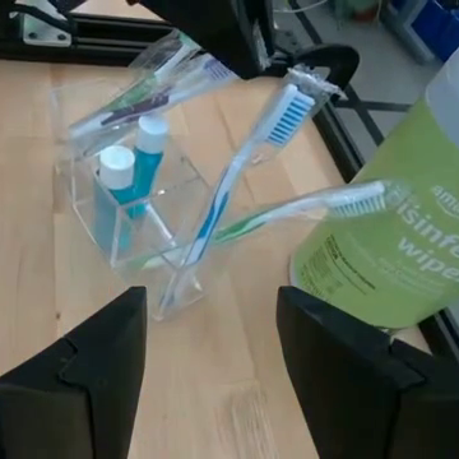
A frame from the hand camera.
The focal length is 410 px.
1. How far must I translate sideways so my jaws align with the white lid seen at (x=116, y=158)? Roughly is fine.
For the white lid seen at (x=116, y=158): 2 in left.
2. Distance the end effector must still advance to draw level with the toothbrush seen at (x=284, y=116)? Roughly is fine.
I'd say 4 in.
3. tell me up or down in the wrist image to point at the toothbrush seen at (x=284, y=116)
Nudge it up.
